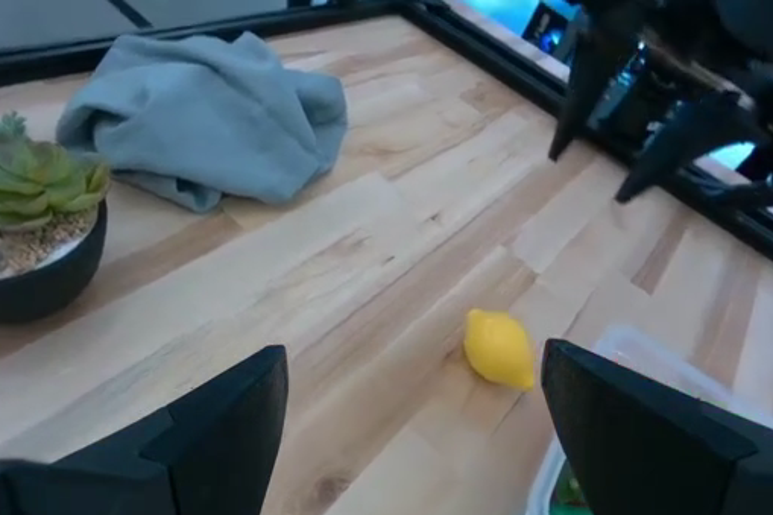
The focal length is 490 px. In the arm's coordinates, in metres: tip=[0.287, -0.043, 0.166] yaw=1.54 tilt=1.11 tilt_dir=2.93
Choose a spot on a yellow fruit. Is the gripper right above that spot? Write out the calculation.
Yellow fruit: at (500, 354)
Going straight down, the gripper lands: below the image
Error right in the image ≈ 0.130 m
Error up in the image ≈ 0.116 m
Image right, in the arm's axes = (cos(yaw), sin(yaw)) = (cos(1.54), sin(1.54)) = (0.031, 1.000)
Image up, in the arm's axes = (-sin(yaw), cos(yaw)) = (-1.000, 0.031)
Move = error right · image right + error up · image up = 0.130 · (0.031, 1.000) + 0.116 · (-1.000, 0.031) = (-0.112, 0.134) m
Target = tip + move = (0.287, -0.043) + (-0.112, 0.134) = (0.175, 0.091) m
Length of the move = √((-0.112)² + 0.134²) = 0.175 m
Lined up (within 0.02 m)? 0.175 ≥ 0.02, so no
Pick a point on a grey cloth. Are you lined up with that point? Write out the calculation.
Grey cloth: at (208, 123)
Going straight down, the gripper lands: below the image
Error right in the image ≈ -0.085 m
Error up in the image ≈ 0.259 m
Image right, in the arm's axes = (cos(yaw), sin(yaw)) = (cos(1.54), sin(1.54)) = (0.031, 1.000)
Image up, in the arm's axes = (-sin(yaw), cos(yaw)) = (-1.000, 0.031)
Move = error right · image right + error up · image up = -0.085 · (0.031, 1.000) + 0.259 · (-1.000, 0.031) = (-0.262, -0.077) m
Target = tip + move = (0.287, -0.043) + (-0.262, -0.077) = (0.025, -0.120) m
Length of the move = √((-0.262)² + (-0.077)²) = 0.273 m
Lined up (within 0.02 m)? 0.273 ≥ 0.02, so no
